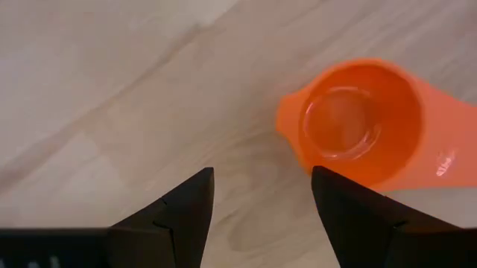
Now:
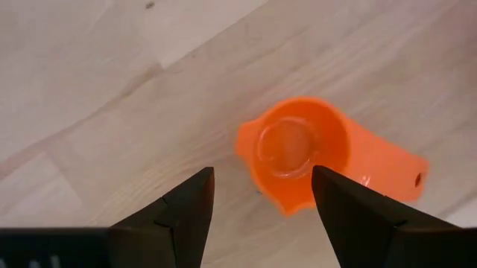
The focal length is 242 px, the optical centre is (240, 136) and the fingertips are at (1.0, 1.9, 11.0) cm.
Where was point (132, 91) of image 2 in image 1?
[170, 58]
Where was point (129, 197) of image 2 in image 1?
[174, 177]
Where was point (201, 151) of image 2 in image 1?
[247, 125]
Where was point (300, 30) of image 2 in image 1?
out of view
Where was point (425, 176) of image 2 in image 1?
out of view
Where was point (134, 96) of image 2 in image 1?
[172, 63]
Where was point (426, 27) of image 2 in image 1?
out of view
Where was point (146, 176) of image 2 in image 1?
[189, 154]
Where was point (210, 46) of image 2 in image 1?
out of view
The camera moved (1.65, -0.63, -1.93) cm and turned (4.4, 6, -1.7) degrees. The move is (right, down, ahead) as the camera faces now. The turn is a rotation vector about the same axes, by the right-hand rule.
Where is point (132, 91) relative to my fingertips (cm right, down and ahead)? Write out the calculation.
In image 1: (170, 58)
Lens distortion: small
Without the rotation = (170, 58) rotated by (-4.4, -6, 1.7) degrees = (146, 73)
Shift in y = 73 - 91 = -18 px
Pixels from centre = 73 - 136 = -63 px
Depth = (focal length * move down - pixels from centre * move ahead) / shift = (242 * (-0.63) - (-63) * (-1.93)) / (-18) = (-152.46 - 121.59) / (-18) = -274.05 / (-18) = 15.2 cm
Right of the camera = (x - centre x) * depth / focal length = (132 - 240) * 15.2 / 242 = -6.8 cm
Down from the camera = (y - centre y) * depth / focal length = (91 - 136) * 15.2 / 242 = -2.8 cm
From the fingertips = (right, down, depth) - fingertips = (-6.8, -2.8, 15.2) - (1.0, 1.9, 11.0) = (-7.8, -4.7, 4.2) cm
Between the fingers? no
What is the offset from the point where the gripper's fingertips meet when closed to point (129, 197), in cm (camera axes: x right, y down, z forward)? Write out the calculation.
In image 1: (174, 177)
Lens distortion: small
Without the rotation = (174, 177) rotated by (-4.4, -6, 1.7) degrees = (143, 196)
Shift in x = 143 - 129 = 14 px
Pixels from centre = 143 - 240 = -97 px
Depth = (focal length * move right - pixels from centre * move ahead) / shift = (242 * 1.65 - (-97) * (-1.93)) / 14 = (399.3 - 187.21) / 14 = 212.09 / 14 = 15.1 cm
Right of the camera = (x - centre x) * depth / focal length = (129 - 240) * 15.1 / 242 = -6.9 cm
Down from the camera = (y - centre y) * depth / focal length = (197 - 136) * 15.1 / 242 = 3.8 cm
From the fingertips = (right, down, depth) - fingertips = (-6.9, 3.8, 15.1) - (1.0, 1.9, 11.0) = (-7.9, 1.9, 4.1) cm
Between the fingers? no
